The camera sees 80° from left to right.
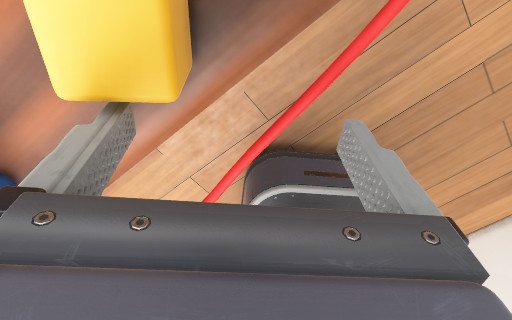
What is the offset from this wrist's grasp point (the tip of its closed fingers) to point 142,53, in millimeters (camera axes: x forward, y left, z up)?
(-50, 34, 21)

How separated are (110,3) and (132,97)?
0.03 m

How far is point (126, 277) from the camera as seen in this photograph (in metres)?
0.06

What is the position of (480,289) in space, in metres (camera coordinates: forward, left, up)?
(0.065, -0.048, -0.028)

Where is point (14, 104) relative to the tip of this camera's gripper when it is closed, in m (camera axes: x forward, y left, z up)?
(0.011, 0.130, 0.014)

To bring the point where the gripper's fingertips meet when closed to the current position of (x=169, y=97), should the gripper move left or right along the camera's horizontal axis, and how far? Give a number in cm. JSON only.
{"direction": "left", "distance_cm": 2.7}

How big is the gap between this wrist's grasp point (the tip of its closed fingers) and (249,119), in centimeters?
85.2

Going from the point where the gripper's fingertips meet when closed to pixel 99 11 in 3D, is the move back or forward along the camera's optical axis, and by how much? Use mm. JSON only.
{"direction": "back", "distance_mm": 59}

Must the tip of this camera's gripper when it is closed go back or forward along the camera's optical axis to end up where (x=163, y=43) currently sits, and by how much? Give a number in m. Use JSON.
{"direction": "back", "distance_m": 0.051}

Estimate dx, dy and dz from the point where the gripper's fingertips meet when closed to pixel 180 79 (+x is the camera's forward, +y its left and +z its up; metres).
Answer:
(-0.035, 0.024, 0.016)

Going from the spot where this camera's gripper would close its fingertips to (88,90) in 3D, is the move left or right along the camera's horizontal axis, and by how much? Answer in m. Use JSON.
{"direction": "left", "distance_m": 0.058}

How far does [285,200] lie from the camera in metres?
0.88

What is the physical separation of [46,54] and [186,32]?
5.7 cm

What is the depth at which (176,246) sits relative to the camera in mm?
65

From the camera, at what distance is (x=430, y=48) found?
89.9cm

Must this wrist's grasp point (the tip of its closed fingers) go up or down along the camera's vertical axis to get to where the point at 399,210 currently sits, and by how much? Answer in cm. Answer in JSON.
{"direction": "down", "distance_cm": 3.6}

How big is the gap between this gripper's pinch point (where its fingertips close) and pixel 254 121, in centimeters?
85.6

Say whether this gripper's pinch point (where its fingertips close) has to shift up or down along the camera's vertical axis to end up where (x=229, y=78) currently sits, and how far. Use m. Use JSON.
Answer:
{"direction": "up", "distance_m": 0.029}

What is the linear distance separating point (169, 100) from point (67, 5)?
0.149ft

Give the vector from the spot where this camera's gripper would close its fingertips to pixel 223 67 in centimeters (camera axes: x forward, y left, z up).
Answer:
(0.6, 1.0, 3.3)
